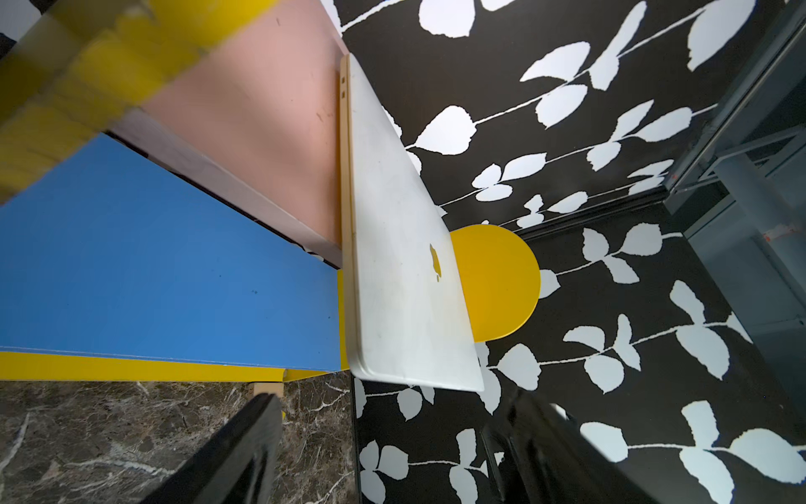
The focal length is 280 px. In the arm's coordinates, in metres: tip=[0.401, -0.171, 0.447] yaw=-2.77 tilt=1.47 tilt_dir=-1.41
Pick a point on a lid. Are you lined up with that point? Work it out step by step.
Lid: pixel (401, 284)
Spot straight below the gripper: (329, 418)
Error right in the image ~ 0.025 m
Error up in the image ~ 0.074 m
Image right, in the arm's axes = (cos(yaw), sin(yaw)) = (cos(-2.77), sin(-2.77)) = (-0.932, -0.363)
Image up, in the arm's axes = (-sin(yaw), cos(yaw)) = (0.363, -0.932)
Move = error right * image right + error up * image up = 0.025 * (-0.932, -0.363) + 0.074 * (0.363, -0.932) = (0.004, -0.078) m
Target = tip + move = (0.401, -0.171) + (0.004, -0.078) = (0.405, -0.249) m
Length of the move = sqrt(0.004**2 + (-0.078)**2) = 0.078 m
Lined up (within 0.02 m)? 0.078 >= 0.02, so no
